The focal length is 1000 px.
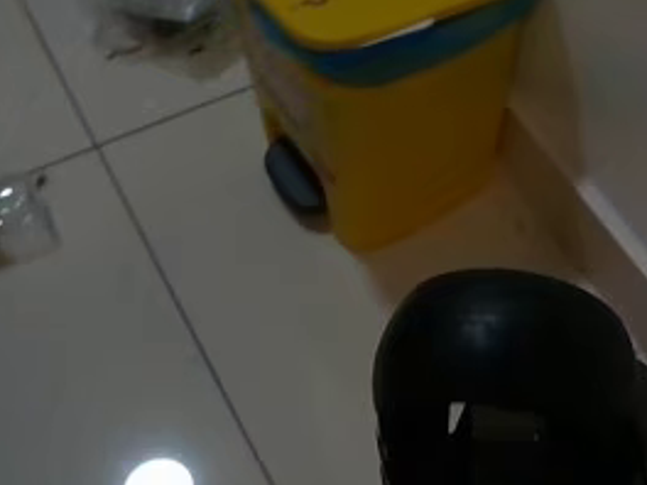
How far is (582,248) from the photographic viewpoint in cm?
85.0

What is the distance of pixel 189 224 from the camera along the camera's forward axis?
934 millimetres

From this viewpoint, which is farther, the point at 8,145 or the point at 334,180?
the point at 8,145

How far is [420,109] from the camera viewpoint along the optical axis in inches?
30.22

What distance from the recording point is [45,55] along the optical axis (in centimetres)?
103.3

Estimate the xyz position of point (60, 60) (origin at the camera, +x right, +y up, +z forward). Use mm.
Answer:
(-251, 177, 1030)

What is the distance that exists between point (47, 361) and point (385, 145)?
34.0cm

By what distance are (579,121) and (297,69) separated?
228 mm

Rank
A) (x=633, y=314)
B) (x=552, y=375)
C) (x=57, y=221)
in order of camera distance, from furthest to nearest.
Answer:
(x=57, y=221) > (x=633, y=314) > (x=552, y=375)

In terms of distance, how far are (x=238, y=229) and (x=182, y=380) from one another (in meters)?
0.150

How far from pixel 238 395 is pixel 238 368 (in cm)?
2.4

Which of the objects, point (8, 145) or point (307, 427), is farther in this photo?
point (8, 145)

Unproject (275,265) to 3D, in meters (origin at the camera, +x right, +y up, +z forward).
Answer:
(-0.040, -0.021, 0.907)

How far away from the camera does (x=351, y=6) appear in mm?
703

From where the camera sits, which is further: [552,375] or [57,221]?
[57,221]

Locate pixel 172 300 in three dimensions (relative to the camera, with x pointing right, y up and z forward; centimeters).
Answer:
(-12.7, -5.1, 89.8)

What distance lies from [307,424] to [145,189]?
0.275 meters

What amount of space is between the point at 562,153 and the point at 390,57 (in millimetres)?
207

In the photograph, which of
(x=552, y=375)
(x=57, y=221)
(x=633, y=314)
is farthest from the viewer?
(x=57, y=221)

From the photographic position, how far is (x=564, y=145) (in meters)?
0.823

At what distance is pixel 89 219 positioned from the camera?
941mm

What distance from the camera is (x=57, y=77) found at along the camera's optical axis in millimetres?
1019

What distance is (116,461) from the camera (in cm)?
83.4
